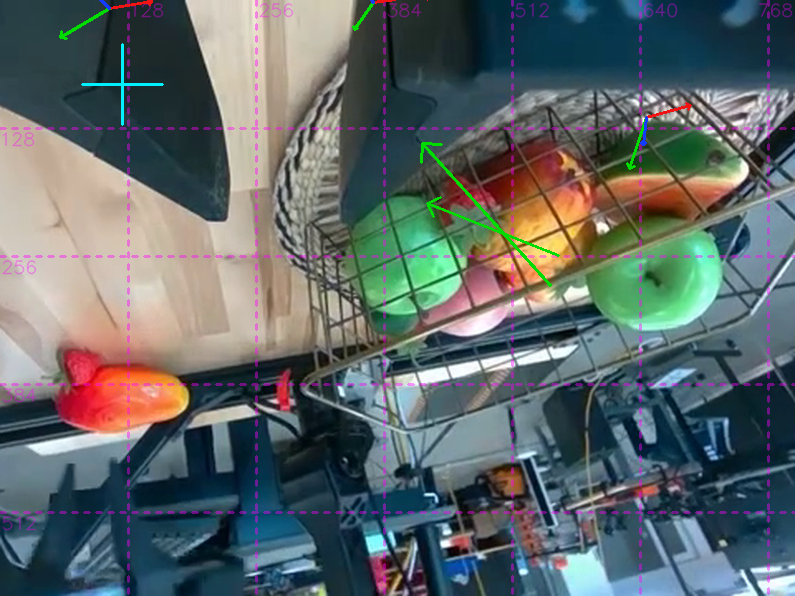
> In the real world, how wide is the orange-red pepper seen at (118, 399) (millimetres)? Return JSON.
{"value_mm": 63}
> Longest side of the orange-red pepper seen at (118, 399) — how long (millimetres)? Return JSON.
{"value_mm": 118}
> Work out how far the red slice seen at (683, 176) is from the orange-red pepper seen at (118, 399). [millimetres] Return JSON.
{"value_mm": 473}
